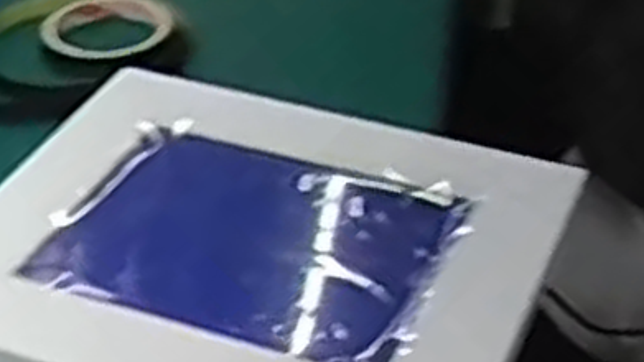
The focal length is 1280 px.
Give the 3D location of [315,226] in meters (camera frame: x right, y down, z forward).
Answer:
(-0.004, 0.024, 0.682)

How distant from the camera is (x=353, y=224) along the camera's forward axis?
2.227 ft

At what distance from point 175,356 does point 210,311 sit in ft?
0.190

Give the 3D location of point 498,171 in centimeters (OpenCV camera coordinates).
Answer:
(9.9, -0.5, 71.7)

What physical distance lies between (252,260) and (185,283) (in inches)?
1.49

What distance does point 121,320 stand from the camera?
2.051 ft

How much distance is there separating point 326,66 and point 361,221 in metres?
0.213

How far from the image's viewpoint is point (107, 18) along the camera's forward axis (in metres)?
0.878

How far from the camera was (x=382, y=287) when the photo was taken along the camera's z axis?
64.8 cm

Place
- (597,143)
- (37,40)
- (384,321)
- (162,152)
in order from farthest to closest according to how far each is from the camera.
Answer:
(597,143), (37,40), (162,152), (384,321)

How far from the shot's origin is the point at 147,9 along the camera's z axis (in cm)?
87.2

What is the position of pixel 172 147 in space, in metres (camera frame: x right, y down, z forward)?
(-0.085, -0.019, 0.725)

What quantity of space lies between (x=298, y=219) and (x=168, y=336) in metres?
0.108

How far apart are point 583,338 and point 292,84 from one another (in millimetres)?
319

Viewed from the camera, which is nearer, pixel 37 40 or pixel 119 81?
pixel 119 81

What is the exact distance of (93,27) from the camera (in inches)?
34.36

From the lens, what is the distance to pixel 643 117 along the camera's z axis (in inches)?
37.39

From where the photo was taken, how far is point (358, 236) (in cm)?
67.0

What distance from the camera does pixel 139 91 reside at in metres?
0.780

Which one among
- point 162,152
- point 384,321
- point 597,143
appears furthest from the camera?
point 597,143

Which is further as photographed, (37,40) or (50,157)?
(37,40)

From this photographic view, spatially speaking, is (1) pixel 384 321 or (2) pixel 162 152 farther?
(2) pixel 162 152

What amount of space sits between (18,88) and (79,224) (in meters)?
0.141
